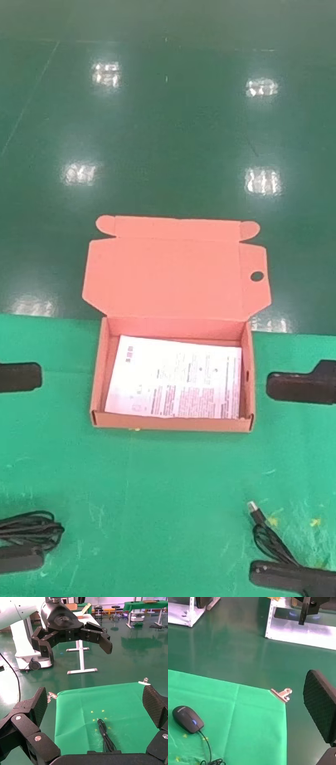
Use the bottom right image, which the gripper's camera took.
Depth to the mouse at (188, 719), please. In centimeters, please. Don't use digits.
Seventy-one centimetres.

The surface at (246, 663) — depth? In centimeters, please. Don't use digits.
Two hundred nine centimetres.

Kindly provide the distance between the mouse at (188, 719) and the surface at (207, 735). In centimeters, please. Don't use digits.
Seven centimetres.

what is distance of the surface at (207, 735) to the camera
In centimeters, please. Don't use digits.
Seventy-two centimetres.

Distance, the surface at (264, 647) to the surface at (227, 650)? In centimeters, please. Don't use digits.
Thirty-five centimetres.

